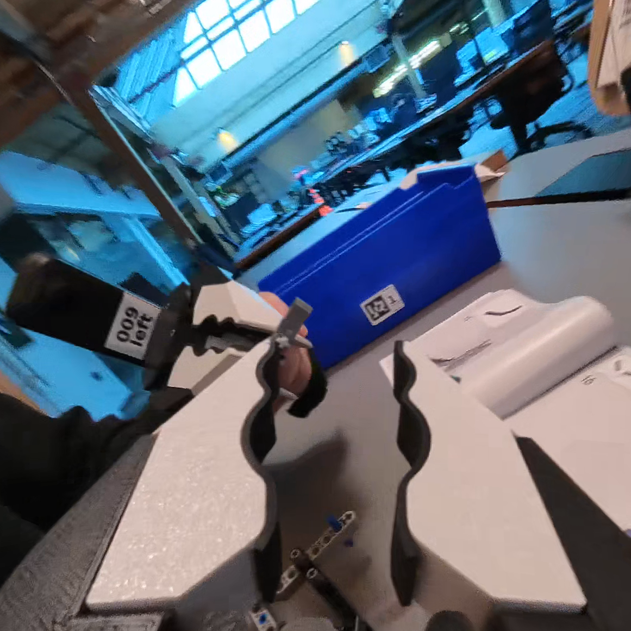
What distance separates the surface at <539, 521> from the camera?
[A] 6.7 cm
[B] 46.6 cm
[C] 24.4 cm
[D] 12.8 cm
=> A
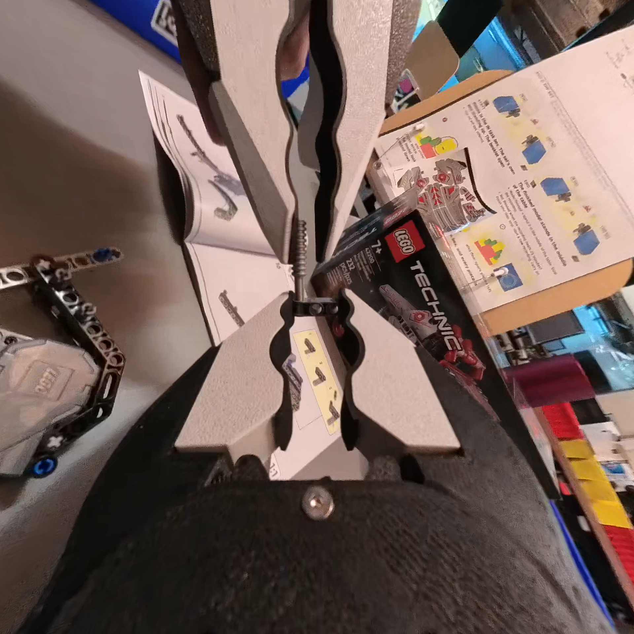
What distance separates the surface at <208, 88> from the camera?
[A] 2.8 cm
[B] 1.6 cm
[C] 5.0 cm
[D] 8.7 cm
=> D
